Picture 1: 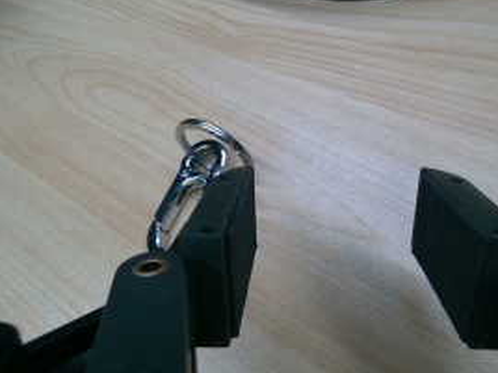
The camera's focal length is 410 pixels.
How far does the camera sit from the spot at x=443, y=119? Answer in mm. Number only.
137
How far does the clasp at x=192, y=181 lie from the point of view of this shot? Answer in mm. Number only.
145
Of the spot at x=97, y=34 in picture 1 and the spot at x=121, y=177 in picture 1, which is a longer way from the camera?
spot at x=97, y=34 in picture 1
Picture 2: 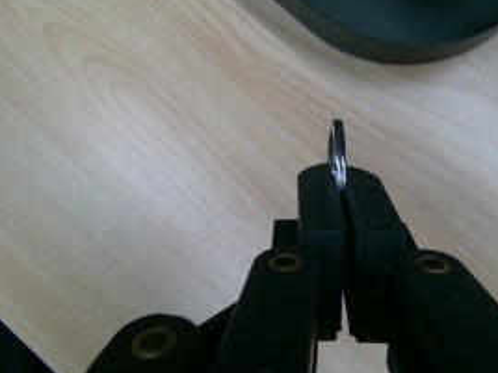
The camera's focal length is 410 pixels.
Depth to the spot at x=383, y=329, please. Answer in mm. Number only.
79
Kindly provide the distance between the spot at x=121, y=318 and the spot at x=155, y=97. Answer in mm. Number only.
120
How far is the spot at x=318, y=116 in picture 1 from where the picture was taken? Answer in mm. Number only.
154
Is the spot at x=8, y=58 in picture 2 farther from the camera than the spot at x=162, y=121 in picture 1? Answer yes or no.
Yes.
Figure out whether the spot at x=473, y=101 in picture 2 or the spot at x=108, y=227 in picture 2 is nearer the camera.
spot at x=473, y=101 in picture 2
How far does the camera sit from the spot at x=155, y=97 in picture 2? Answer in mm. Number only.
224
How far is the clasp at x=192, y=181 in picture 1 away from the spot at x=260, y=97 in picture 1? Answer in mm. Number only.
48
